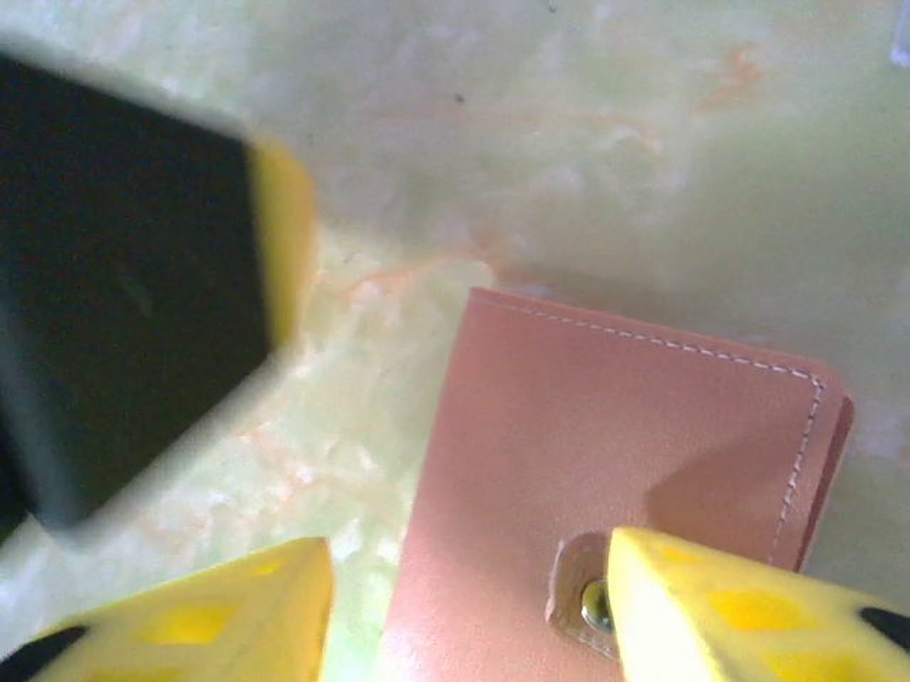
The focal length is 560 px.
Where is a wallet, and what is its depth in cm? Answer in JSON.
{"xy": [626, 426], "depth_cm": 10.7}
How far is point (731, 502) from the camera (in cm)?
9.6
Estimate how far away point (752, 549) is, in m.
0.094
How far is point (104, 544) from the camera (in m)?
0.214
